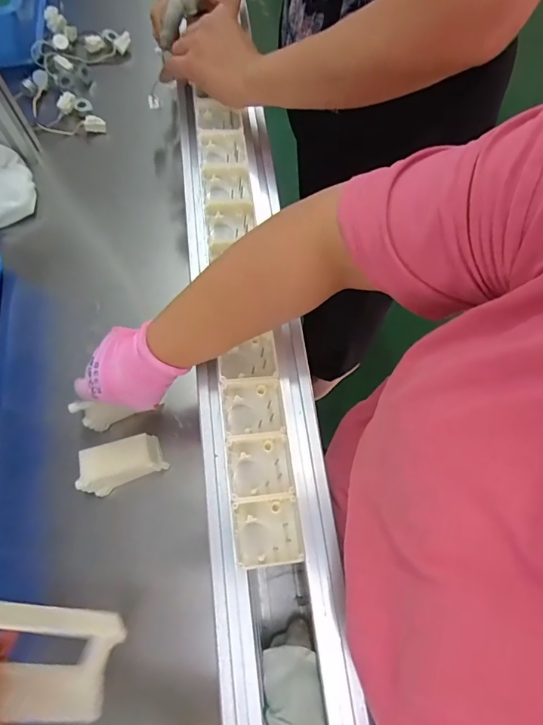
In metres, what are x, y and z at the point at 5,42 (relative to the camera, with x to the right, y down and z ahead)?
(-0.425, -0.510, 0.712)

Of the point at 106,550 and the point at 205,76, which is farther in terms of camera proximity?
the point at 106,550

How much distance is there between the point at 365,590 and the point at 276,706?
127mm

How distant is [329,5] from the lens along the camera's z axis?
516 millimetres

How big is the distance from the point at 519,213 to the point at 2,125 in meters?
0.715

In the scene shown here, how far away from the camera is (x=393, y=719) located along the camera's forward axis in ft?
0.721

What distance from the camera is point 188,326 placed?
37.8 cm

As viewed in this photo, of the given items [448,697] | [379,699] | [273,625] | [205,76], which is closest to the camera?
[448,697]

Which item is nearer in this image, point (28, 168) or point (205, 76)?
point (205, 76)

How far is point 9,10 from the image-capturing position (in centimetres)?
69.7

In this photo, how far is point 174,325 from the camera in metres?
0.378

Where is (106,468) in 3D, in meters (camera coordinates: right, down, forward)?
(-0.173, 0.111, 0.459)

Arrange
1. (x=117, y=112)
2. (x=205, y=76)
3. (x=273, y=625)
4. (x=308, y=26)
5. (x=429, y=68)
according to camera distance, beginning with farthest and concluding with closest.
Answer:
(x=117, y=112), (x=308, y=26), (x=205, y=76), (x=273, y=625), (x=429, y=68)

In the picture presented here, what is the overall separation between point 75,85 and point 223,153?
1.364 ft

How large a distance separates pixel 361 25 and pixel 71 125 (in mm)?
542

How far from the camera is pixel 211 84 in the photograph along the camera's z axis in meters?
0.488

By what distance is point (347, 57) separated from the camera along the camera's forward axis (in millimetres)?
382

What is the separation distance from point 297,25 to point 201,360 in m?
0.486

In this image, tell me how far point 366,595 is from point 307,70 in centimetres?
44.0

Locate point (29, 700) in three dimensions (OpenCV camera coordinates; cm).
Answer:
(-13.9, 19.3, 24.9)

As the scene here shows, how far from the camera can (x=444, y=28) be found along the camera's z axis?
34.2cm

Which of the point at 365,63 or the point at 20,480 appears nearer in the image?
the point at 365,63

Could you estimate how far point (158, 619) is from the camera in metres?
0.603
